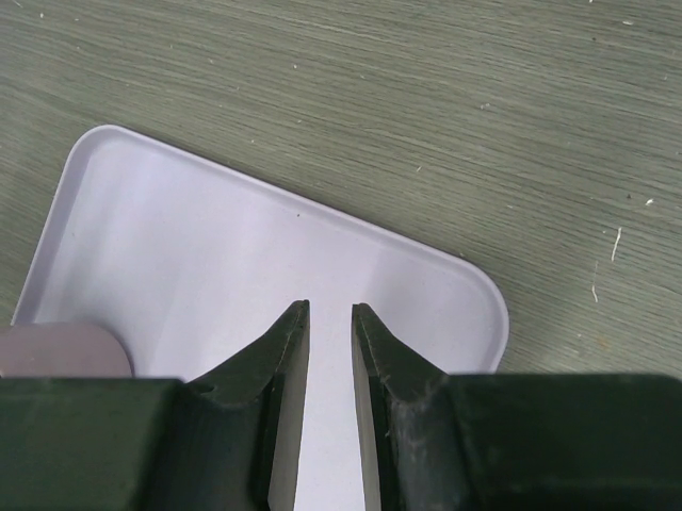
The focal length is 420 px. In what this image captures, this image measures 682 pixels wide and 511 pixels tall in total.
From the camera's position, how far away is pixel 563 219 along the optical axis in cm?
21.1

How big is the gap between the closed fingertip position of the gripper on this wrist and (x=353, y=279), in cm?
9.1

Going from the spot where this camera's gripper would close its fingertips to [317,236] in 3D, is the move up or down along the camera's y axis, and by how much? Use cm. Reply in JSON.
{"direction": "up", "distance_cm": 3.2}

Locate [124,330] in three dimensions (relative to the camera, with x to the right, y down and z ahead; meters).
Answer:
(-0.144, 0.048, 0.284)

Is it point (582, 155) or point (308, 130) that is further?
point (308, 130)

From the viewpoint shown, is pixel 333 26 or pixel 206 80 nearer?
pixel 333 26

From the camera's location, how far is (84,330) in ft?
0.881

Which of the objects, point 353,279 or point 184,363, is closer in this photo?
point 353,279

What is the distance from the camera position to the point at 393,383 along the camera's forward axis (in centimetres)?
7.6

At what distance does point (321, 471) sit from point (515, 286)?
0.492 ft

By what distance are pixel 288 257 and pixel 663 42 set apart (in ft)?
0.724

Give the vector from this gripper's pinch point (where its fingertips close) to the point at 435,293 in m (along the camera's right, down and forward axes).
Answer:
(0.056, 0.000, 0.077)

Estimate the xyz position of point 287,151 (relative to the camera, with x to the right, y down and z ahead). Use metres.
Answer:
(-0.030, -0.067, 0.257)

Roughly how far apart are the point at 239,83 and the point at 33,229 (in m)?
0.196

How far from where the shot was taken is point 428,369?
8.6cm

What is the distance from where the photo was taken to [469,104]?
0.227m

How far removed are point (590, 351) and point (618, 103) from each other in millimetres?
124

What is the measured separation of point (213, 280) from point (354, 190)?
4.16 inches

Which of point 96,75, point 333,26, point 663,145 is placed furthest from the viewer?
point 96,75

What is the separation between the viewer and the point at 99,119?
0.989ft

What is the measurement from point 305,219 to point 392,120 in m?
0.076

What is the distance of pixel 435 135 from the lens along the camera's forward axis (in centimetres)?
23.2

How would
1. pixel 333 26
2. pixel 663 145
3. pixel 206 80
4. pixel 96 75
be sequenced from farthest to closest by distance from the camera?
1. pixel 96 75
2. pixel 206 80
3. pixel 333 26
4. pixel 663 145

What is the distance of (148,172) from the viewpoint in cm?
28.4

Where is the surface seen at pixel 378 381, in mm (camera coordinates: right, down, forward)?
(8, 23, 79)

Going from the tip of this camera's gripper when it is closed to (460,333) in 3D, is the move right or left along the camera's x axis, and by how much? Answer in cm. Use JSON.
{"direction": "right", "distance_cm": 6.9}

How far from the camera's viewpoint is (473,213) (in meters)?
0.224
